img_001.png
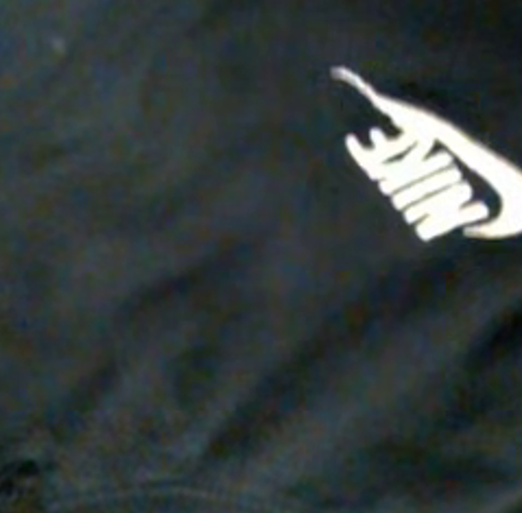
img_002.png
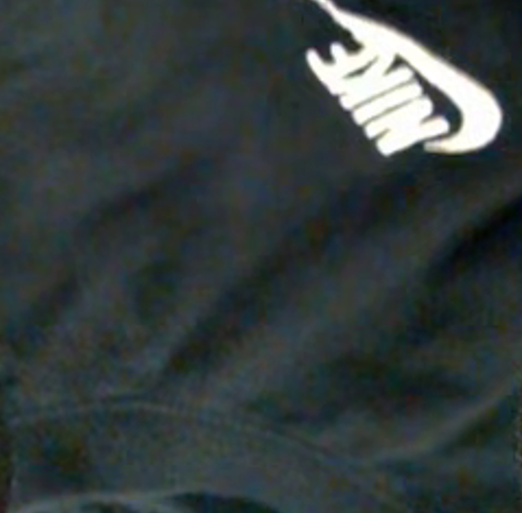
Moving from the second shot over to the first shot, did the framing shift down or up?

up

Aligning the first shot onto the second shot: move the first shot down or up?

up

